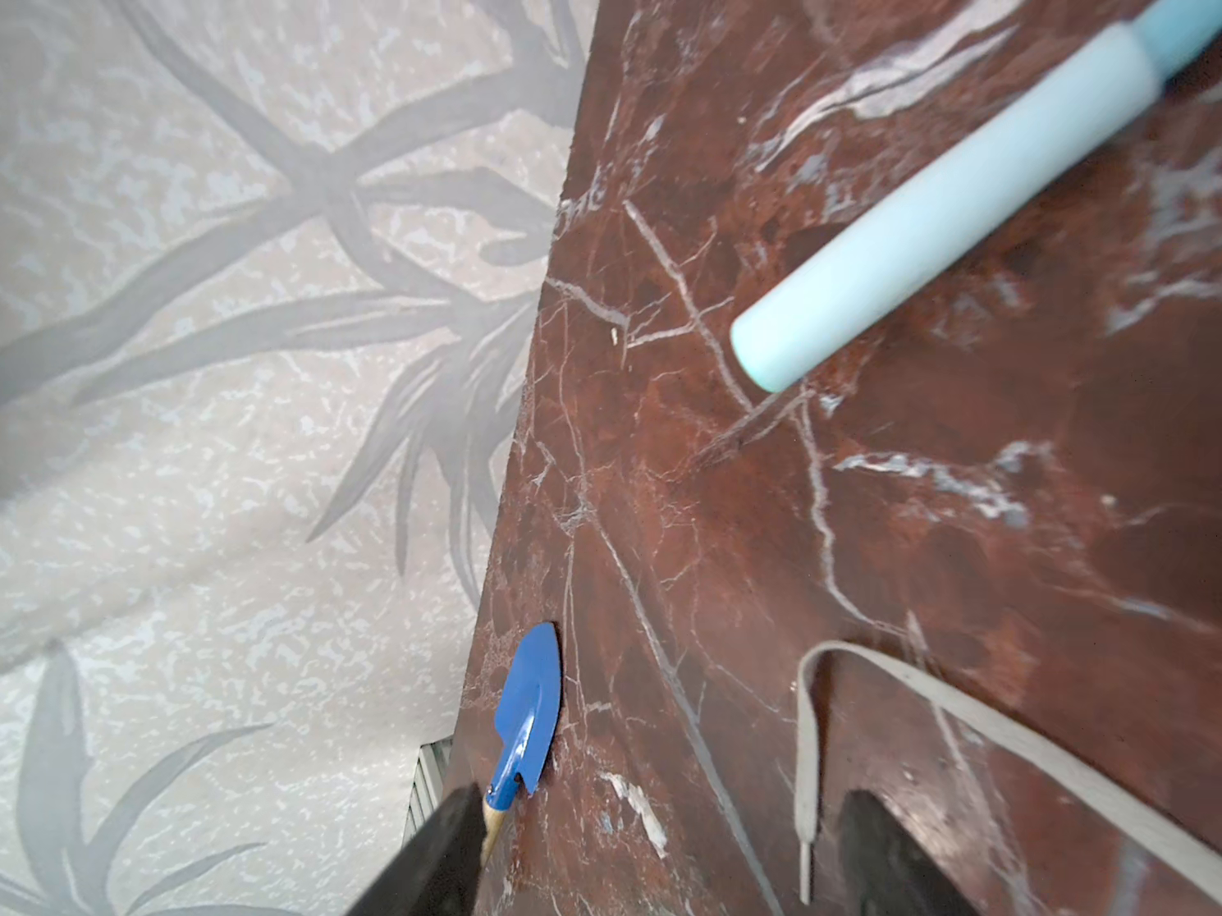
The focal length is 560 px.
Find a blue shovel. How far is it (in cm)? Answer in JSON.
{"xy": [528, 706], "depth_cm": 33.7}
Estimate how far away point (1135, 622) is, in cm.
11.8
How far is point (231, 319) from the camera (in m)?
0.33
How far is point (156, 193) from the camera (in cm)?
29.5
